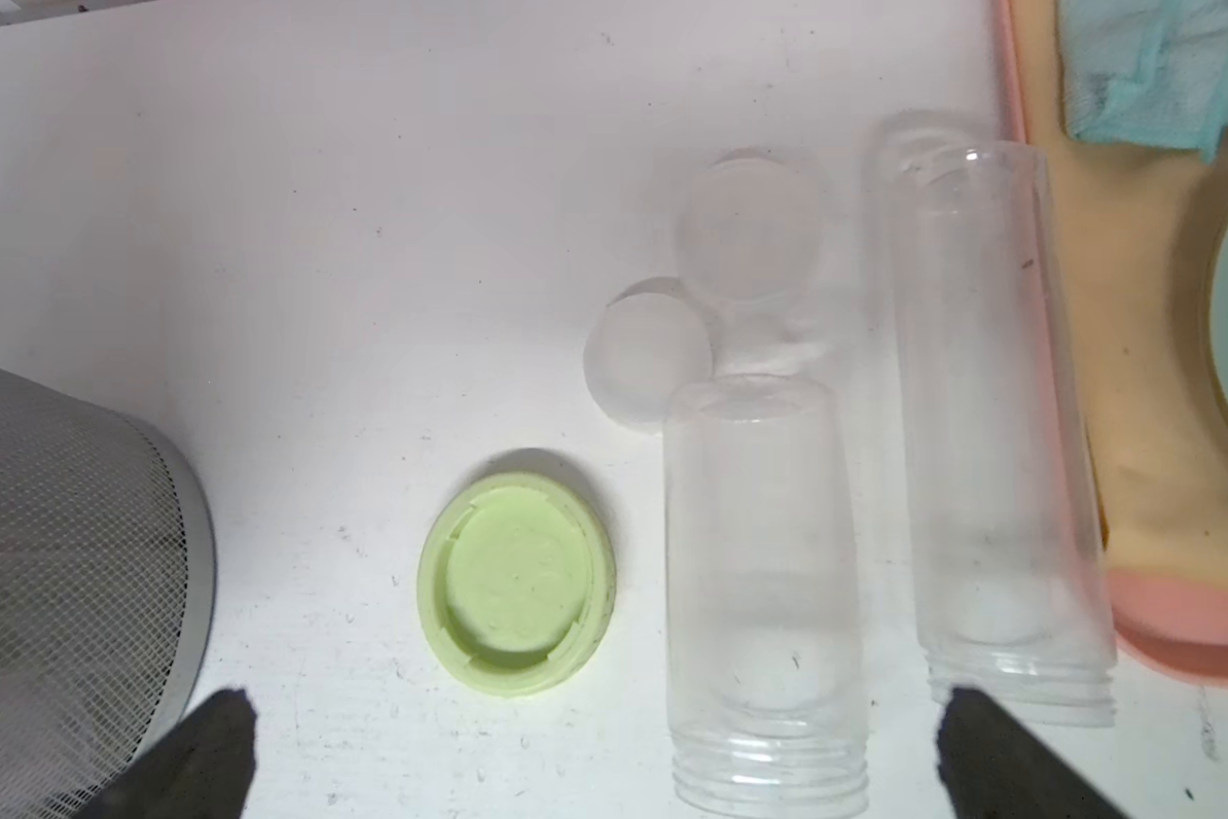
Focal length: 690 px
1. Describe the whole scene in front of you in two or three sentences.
A white, slightly marked surface holds two clear cylindrical containers lying down, two pale round pieces and a light green lid. A grey mesh container is on the left, and a pink and orange tray-like item with a teal cloth-like piece is on the right. Two dark gripper tips show at the bottom of the view.
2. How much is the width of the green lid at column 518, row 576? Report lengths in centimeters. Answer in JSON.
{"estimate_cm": 8.1}
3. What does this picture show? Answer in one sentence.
Two clear plastic containers, a few round lids or caps and a mesh container sit on a white surface, next to a pink-edged tray.
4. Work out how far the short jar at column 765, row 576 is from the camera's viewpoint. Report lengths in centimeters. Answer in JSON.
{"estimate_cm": 27.0}
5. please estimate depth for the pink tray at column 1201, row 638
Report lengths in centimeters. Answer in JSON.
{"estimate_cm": 23.4}
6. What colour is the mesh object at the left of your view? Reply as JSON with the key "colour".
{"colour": "grey"}
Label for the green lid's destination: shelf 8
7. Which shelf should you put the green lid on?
The green lid should go on shelf 8.
